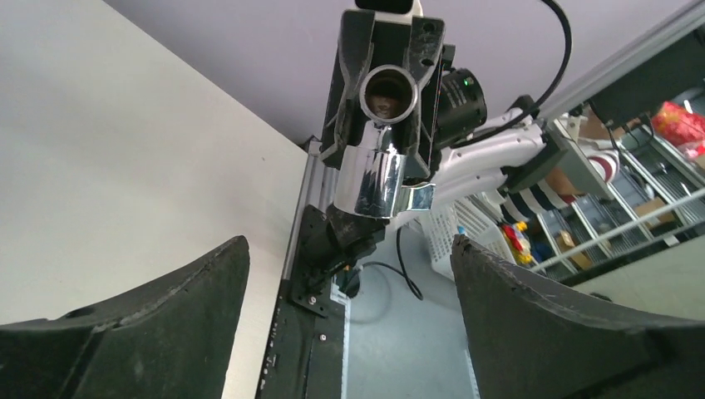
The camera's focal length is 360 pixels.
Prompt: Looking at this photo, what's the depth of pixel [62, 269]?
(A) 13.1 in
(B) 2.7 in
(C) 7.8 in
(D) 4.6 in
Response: (A) 13.1 in

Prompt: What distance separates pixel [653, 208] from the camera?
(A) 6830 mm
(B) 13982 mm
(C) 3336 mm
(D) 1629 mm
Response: (C) 3336 mm

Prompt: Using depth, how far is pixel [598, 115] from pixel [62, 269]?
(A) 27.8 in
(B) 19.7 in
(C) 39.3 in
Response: (C) 39.3 in

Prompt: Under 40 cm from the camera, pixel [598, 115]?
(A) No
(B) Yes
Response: (A) No

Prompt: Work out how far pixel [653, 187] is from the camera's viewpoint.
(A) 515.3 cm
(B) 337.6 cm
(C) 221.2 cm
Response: (B) 337.6 cm

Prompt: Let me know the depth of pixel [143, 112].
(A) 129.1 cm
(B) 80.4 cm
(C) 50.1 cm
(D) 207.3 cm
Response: (C) 50.1 cm

